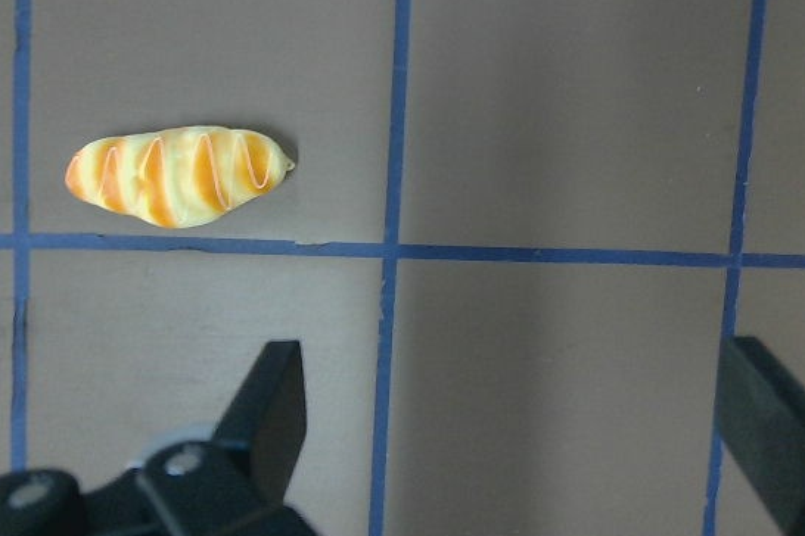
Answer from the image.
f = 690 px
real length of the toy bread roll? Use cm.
I'd put the toy bread roll at 13.8 cm.
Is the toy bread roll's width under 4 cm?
No
